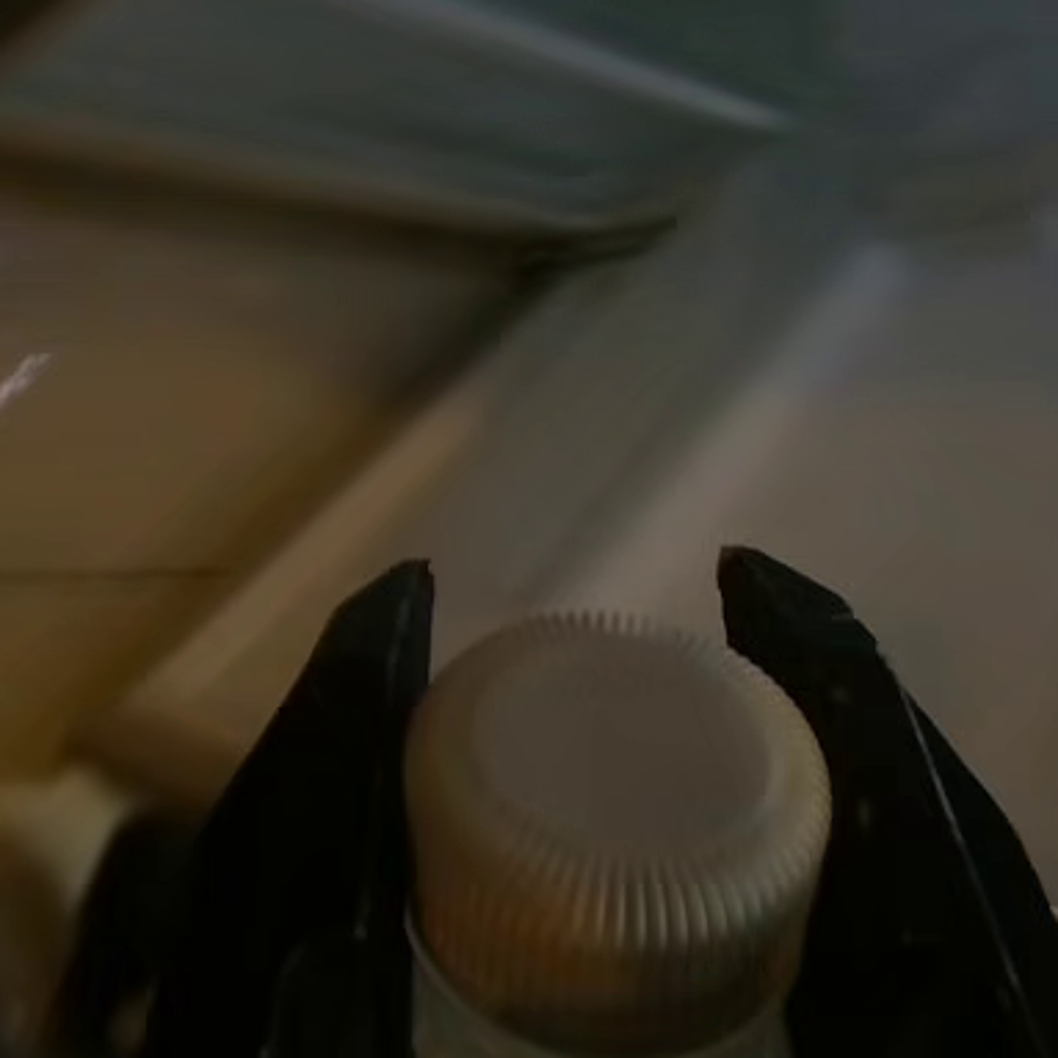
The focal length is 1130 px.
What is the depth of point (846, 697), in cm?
7.9
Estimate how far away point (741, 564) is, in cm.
9.9
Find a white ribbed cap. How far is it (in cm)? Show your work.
Position in the image: (620, 791)
Opposite edges: (558, 1051), (655, 628)
Span in pixels = sqrt((655 - 558)^2 + (1051 - 628)^2) = 434 px
Physical span ≈ 2.8 cm
Distance from the camera = focal length * physical span / span in pixels = 1130 * 2.8 / 434 = 7.3 cm
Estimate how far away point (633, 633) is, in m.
0.080
